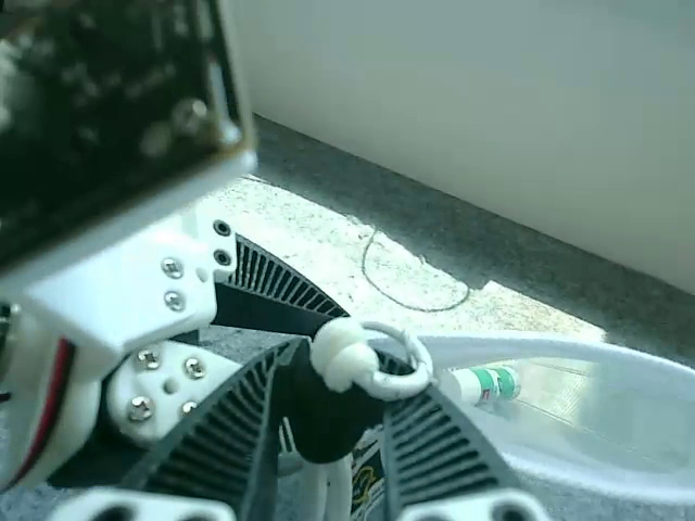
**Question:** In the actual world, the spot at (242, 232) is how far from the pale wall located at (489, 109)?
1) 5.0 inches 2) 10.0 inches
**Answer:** 2)

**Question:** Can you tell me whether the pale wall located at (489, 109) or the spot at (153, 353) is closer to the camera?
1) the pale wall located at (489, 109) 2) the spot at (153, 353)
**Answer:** 2)

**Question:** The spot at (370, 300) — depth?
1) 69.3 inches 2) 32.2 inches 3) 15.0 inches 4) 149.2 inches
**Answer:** 3)

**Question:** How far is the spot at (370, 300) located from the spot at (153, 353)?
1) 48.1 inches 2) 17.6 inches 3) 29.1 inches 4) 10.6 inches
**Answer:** 4)

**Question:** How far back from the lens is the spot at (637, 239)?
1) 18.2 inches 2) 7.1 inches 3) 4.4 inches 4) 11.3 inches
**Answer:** 1)

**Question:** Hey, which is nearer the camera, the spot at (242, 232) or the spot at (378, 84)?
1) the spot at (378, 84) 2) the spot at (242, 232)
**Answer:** 2)

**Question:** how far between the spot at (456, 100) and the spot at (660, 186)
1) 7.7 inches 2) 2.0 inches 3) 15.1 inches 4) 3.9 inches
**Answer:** 1)

